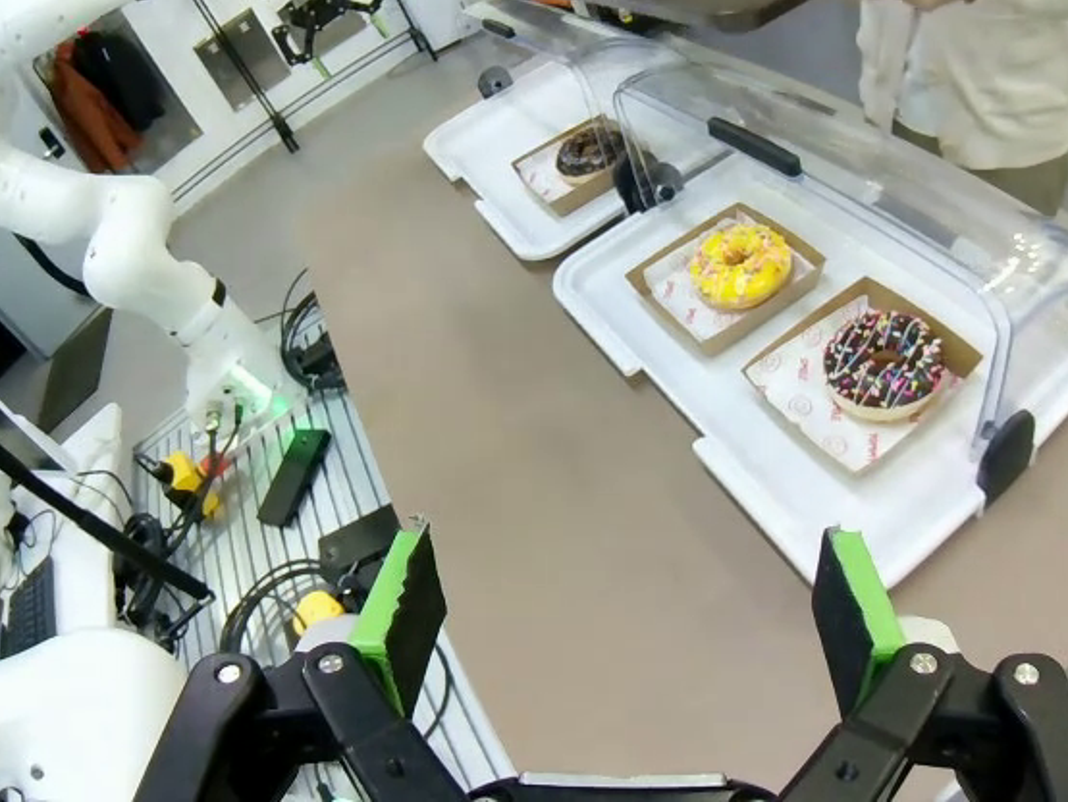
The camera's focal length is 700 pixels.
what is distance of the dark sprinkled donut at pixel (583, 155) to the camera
It's roughly 84.1 centimetres from the lens.
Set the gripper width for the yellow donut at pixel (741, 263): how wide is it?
Approximately 9.0 centimetres.
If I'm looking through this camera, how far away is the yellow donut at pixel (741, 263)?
Its depth is about 62.4 centimetres.
